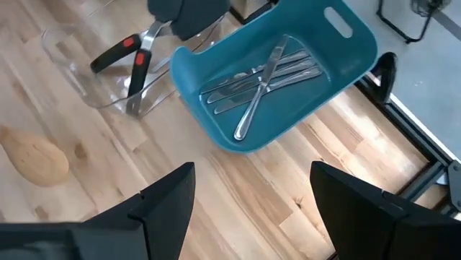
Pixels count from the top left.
Q: What's the spacing between the jaw tips and the blue tub @ 345,65?
A: About 363 mm
